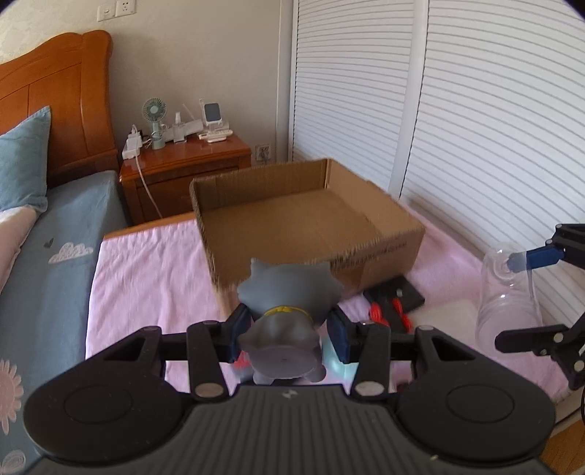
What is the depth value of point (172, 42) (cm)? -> 85.5 cm
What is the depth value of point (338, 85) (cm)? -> 88.9 cm
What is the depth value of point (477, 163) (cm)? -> 48.6 cm
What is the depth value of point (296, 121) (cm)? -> 125.9 cm
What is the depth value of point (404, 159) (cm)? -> 68.7 cm
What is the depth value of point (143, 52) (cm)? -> 81.8 cm
